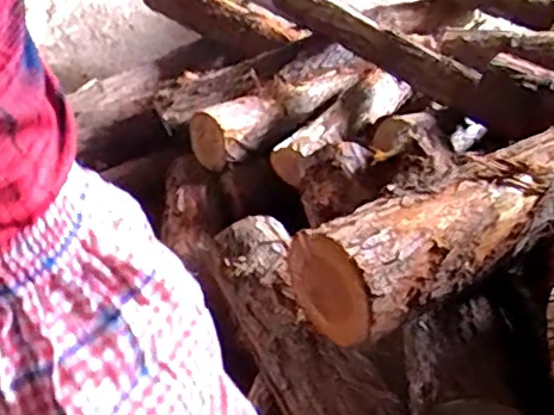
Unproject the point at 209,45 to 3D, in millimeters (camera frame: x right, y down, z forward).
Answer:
(-160, -385, 1633)

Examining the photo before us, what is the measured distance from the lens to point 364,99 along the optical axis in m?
1.252

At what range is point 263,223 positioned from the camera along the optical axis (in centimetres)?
86.7

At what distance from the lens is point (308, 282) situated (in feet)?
2.007

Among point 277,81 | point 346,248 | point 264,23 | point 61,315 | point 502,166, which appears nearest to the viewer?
point 61,315

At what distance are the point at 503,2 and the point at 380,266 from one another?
4.569 ft

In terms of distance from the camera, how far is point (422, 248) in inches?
23.17

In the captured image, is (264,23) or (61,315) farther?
(264,23)

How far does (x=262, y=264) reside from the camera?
0.813m

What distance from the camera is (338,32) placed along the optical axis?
1.295 m

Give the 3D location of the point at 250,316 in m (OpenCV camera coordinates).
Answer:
(-0.030, 0.125, 0.773)

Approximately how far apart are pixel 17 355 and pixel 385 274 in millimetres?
352

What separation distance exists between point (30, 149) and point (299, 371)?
1.730ft

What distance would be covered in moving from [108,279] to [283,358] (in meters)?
0.474

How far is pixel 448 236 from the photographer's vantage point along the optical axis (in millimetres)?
610

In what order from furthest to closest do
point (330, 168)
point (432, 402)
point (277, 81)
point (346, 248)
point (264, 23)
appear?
point (264, 23) > point (277, 81) > point (330, 168) > point (432, 402) > point (346, 248)

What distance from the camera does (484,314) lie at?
2.269 feet

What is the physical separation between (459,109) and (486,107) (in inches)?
2.83

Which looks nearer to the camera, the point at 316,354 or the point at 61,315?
the point at 61,315

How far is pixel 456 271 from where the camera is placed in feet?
2.029

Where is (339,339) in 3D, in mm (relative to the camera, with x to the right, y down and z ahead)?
(56, 118, 603)

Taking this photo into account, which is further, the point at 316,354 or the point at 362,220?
the point at 316,354

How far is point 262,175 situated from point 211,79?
0.825 feet
